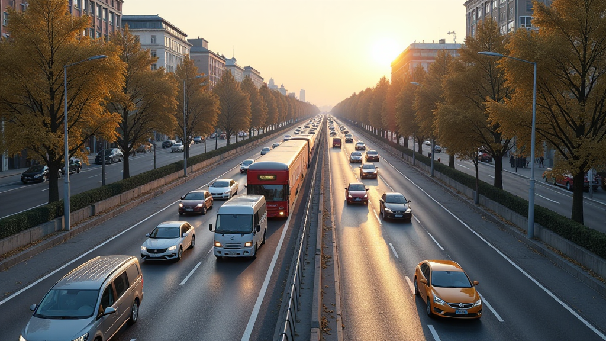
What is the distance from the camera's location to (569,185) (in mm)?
45781

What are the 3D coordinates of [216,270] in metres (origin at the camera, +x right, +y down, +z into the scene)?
(-3.62, 4.19, 20.34)

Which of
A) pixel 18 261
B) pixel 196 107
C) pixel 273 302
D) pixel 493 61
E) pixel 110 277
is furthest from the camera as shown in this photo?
pixel 196 107

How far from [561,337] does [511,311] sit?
6.50 ft

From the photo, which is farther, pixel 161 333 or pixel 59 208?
pixel 59 208

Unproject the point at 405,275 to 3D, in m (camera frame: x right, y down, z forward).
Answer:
(4.14, 4.26, 19.77)

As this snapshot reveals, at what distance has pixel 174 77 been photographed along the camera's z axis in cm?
5838

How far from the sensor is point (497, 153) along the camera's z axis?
125ft

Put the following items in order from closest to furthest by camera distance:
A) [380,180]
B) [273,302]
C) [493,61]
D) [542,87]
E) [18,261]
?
[273,302], [18,261], [542,87], [493,61], [380,180]

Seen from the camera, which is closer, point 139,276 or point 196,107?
point 139,276

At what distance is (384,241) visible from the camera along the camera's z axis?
83.9ft

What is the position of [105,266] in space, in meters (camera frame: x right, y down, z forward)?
(-5.73, 2.77, 14.10)

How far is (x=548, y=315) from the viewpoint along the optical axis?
1578 centimetres

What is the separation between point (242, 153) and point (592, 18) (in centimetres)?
5979

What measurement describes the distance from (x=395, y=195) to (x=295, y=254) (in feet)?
42.1

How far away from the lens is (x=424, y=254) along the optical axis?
75.4ft

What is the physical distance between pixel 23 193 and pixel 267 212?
23.3 m

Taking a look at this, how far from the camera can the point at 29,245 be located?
23.2 metres

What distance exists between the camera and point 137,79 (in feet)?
139

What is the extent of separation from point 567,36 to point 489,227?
11487 millimetres

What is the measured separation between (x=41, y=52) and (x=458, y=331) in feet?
88.8

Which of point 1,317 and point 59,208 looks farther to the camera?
point 59,208

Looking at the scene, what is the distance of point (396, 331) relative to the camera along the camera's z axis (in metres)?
14.2
